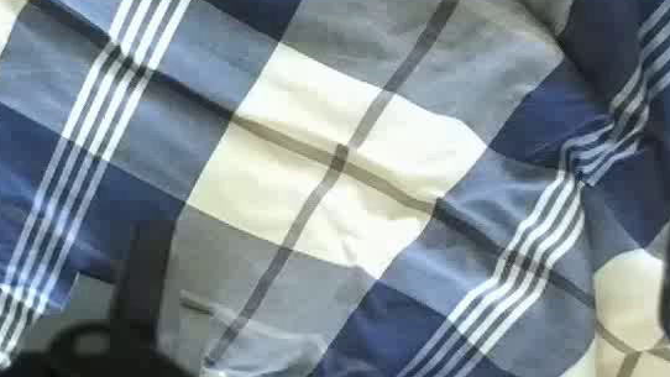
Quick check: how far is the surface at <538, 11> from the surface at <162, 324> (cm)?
49.1 centimetres

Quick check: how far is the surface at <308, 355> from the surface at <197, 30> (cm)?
27.8 centimetres

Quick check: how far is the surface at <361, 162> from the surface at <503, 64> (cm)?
11.7 centimetres

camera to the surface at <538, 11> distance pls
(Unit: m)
0.578 metres

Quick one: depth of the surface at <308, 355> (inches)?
28.2 inches

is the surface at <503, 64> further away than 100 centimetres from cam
No

